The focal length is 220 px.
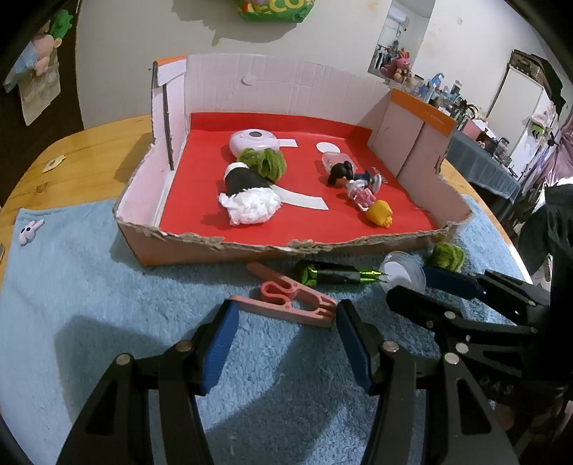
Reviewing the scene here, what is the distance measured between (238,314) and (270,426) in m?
0.07

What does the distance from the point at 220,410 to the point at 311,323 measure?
7.2 cm

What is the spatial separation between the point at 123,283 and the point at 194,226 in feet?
0.21

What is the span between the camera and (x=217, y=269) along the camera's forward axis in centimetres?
13.4

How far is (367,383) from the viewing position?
0.06m

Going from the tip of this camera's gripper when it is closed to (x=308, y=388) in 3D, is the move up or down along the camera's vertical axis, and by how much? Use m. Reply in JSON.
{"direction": "down", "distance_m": 0.041}

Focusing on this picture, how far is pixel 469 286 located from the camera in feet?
0.41

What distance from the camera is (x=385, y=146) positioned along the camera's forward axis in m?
0.27

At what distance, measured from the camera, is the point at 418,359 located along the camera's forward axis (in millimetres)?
68

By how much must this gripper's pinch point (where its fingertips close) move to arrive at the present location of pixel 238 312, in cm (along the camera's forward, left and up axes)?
(-1.2, 2.7, -0.2)

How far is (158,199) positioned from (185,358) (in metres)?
0.13

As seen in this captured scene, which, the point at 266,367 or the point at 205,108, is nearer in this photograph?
the point at 266,367

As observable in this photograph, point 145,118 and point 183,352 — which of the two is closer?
point 183,352

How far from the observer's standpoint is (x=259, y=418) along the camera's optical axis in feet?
0.29

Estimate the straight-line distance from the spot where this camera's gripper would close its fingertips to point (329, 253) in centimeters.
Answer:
4.6

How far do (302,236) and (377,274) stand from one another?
60 mm

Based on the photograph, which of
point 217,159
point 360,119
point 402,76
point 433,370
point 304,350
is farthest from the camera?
point 402,76

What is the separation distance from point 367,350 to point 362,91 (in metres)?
0.31

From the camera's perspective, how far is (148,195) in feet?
0.42

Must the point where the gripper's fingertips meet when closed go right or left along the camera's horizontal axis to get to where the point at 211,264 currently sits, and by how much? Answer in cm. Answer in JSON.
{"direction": "left", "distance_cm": 4.8}

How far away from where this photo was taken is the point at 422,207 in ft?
0.70

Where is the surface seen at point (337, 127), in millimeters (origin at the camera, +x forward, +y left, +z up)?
(271, -71, 172)

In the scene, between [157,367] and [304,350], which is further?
[304,350]

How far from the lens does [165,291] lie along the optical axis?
11.8 cm

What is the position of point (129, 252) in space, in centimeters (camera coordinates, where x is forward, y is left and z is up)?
(12.7, 11.1, -0.3)

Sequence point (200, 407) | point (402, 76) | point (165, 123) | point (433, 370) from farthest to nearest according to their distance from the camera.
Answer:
point (402, 76) → point (165, 123) → point (200, 407) → point (433, 370)

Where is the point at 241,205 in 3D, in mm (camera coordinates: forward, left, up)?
(138, 30, 28)
